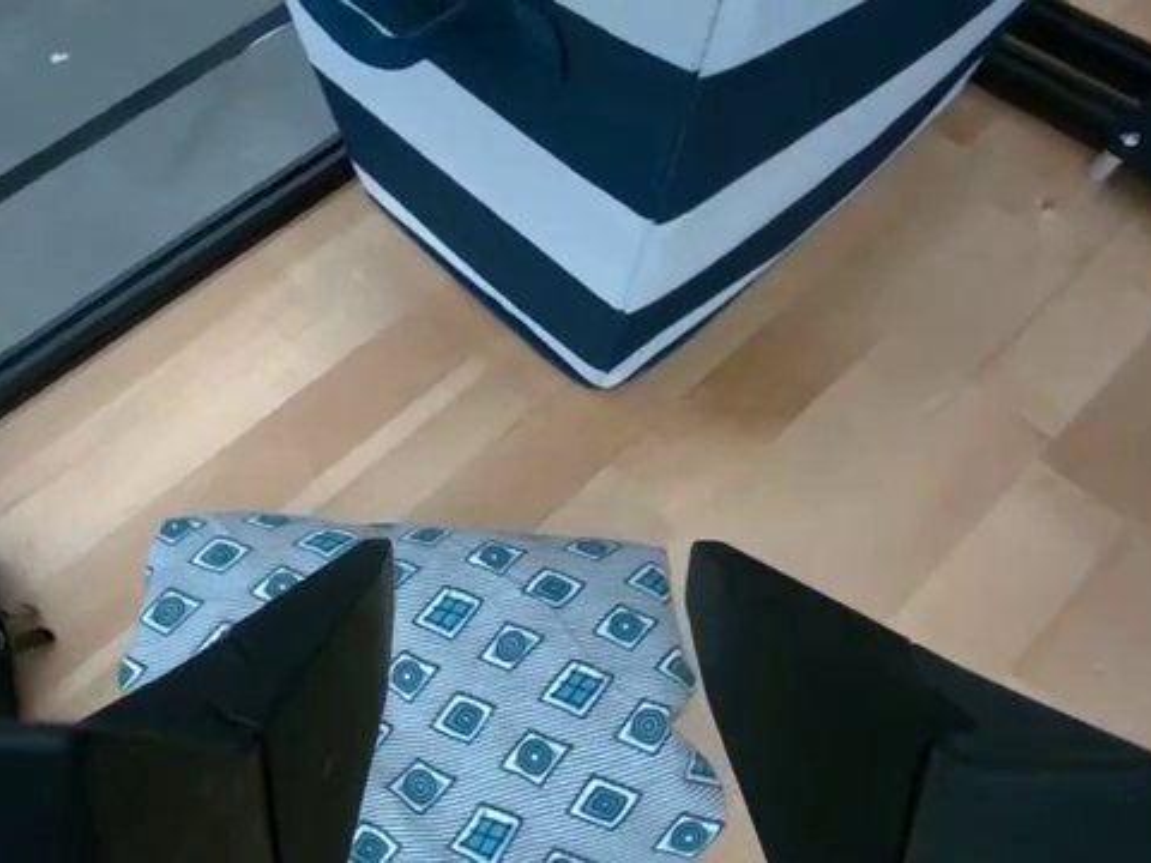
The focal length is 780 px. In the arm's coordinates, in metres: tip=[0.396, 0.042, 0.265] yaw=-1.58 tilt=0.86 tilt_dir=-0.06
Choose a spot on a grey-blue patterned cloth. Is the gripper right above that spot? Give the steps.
Grey-blue patterned cloth: at (516, 705)
Going straight down, the gripper lands at: (463, 757)
Offset right in the image ≈ 0.019 m
Offset up in the image ≈ 0.017 m
Image right, in the arm's axes = (cos(yaw), sin(yaw)) = (cos(-1.58), sin(-1.58)) = (-0.009, -1.000)
Image up, in the arm's axes = (-sin(yaw), cos(yaw)) = (1.000, -0.009)
Move = offset right · image right + offset up · image up = 0.019 · (-0.009, -1.000) + 0.017 · (1.000, -0.009) = (0.017, -0.019) m
New position = tip + move = (0.396, 0.042) + (0.017, -0.019) = (0.413, 0.023) m
Distance to move = √(0.017² + (-0.019)²) = 0.025 m
Lined up (within 0.02 m)? 0.025 ≥ 0.02, so no
